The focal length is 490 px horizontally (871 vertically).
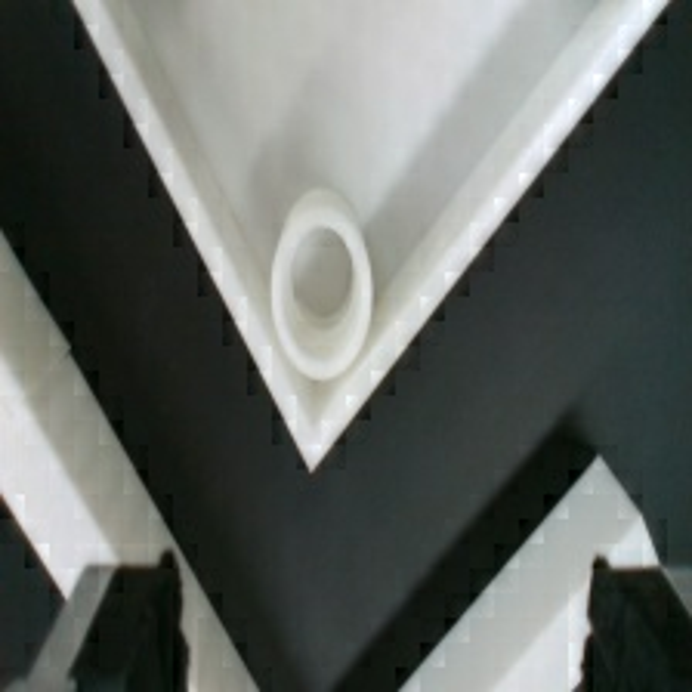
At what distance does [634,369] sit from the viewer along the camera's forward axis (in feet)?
0.642

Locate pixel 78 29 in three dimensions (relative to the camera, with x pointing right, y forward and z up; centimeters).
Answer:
(-9.2, 16.6, 5.9)

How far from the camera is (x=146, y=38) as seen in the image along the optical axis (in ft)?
0.541

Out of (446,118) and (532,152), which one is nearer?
(532,152)

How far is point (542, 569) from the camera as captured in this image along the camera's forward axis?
0.192 m

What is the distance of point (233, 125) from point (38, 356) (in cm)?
7.9

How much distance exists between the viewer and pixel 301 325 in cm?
17.1

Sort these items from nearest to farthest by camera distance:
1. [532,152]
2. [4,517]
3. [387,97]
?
[532,152]
[387,97]
[4,517]

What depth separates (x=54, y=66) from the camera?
168 mm

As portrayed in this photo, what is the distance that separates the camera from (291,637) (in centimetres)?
20.9

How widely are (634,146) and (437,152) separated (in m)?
0.074

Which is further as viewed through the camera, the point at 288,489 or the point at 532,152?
the point at 288,489

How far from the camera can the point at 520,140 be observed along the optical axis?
157mm

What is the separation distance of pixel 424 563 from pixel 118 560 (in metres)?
0.118

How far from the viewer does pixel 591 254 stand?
0.187m

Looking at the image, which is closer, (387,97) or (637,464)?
(387,97)

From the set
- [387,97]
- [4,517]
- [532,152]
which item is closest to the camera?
[532,152]

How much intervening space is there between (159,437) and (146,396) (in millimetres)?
10

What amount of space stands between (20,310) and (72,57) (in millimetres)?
52

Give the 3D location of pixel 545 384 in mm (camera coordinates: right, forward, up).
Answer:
(77, 195, -10)

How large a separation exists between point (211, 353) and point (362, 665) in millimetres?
100

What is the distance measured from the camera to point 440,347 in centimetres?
19.0

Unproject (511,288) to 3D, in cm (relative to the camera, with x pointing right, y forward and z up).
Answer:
(6.2, 18.8, 1.1)
